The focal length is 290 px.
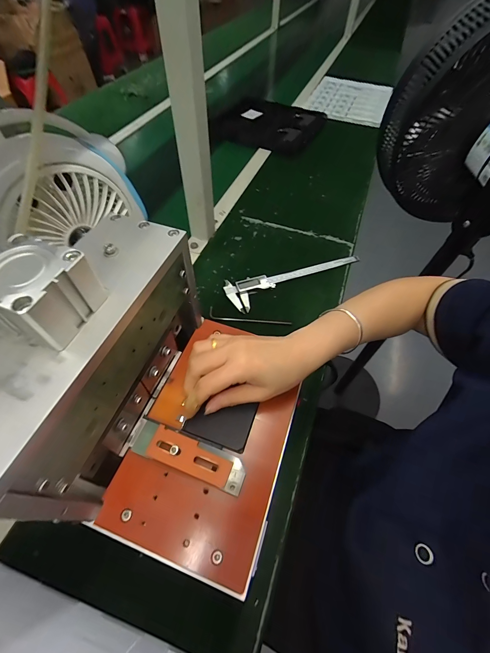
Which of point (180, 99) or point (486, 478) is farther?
point (180, 99)

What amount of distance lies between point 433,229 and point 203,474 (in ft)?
2.171

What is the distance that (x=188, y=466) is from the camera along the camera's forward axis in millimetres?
259

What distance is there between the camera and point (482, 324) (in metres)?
0.271

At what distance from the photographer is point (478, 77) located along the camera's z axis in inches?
17.05

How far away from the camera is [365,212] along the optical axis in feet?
2.046

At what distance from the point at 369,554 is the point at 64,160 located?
516 millimetres

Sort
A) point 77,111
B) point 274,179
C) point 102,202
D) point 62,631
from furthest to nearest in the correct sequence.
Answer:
point 77,111
point 274,179
point 102,202
point 62,631

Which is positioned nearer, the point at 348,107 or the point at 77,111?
the point at 77,111

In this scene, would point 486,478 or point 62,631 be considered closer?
point 486,478

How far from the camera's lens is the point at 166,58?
38.1cm

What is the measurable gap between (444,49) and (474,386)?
468 millimetres

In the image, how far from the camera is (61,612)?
0.851 ft

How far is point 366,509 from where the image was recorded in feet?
0.811

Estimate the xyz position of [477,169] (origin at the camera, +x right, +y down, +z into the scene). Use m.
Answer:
(0.373, -0.253, 0.459)

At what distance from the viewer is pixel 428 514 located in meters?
0.217

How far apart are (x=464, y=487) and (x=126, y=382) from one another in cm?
27.0

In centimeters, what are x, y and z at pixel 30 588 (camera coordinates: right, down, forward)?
(-21.1, 25.7, 28.1)

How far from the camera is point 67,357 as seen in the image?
18.2 centimetres

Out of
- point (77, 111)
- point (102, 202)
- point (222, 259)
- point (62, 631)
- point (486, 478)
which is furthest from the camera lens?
point (77, 111)

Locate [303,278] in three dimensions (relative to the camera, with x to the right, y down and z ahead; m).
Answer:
(0.116, -0.096, 0.564)

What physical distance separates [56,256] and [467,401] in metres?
0.330

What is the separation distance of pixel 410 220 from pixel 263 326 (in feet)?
1.339
